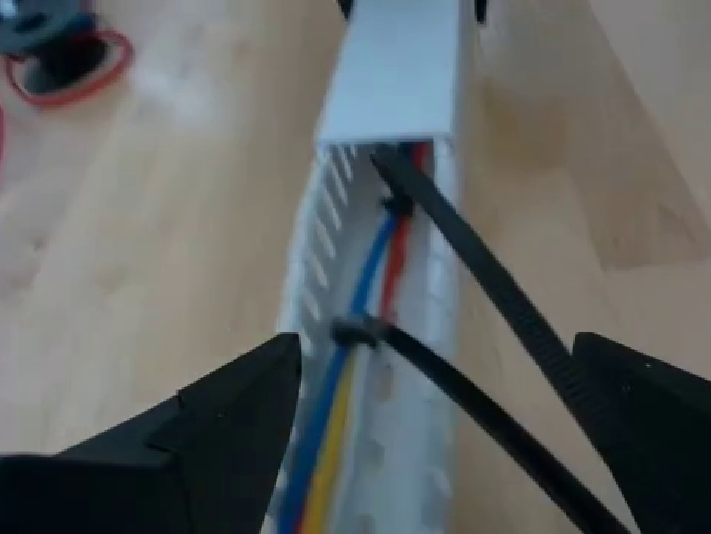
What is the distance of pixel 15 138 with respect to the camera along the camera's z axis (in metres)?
0.34

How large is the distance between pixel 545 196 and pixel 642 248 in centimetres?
4.4

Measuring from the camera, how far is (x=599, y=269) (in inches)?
6.78

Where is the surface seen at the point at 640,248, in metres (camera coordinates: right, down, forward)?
(0.108, -0.007, 0.172)

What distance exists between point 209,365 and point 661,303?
0.557 ft

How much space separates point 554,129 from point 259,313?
0.520 ft

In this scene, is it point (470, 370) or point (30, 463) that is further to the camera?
point (470, 370)

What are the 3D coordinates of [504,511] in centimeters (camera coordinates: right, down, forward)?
(4.4, 7.2, 13.6)

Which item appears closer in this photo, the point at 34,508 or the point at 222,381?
the point at 34,508

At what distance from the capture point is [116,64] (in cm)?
36.8

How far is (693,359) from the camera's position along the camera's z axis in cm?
14.5

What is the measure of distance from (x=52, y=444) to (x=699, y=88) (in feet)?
1.04

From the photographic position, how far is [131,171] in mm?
284

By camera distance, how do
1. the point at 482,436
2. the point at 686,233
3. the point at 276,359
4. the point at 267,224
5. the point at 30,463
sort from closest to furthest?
the point at 30,463
the point at 276,359
the point at 482,436
the point at 686,233
the point at 267,224

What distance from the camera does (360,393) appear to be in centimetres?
15.9

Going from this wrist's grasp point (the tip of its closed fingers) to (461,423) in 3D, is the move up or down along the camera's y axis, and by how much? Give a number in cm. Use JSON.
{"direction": "down", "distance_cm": 3.1}

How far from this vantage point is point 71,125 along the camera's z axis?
1.086 feet

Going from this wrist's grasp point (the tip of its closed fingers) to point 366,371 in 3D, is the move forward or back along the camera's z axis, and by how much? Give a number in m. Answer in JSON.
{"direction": "forward", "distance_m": 0.055}

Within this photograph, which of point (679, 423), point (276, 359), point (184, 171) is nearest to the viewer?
point (679, 423)

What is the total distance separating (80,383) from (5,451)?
0.03 metres

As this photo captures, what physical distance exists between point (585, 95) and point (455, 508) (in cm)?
19.8

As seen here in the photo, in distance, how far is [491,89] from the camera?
248 millimetres

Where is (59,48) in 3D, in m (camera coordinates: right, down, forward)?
(-0.206, -0.153, 0.356)

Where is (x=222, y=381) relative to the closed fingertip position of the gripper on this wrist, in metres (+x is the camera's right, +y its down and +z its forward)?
(-0.042, -0.001, -0.027)

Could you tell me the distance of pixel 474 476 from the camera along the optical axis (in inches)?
5.67

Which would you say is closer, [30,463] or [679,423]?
[30,463]

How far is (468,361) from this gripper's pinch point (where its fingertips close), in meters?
0.06
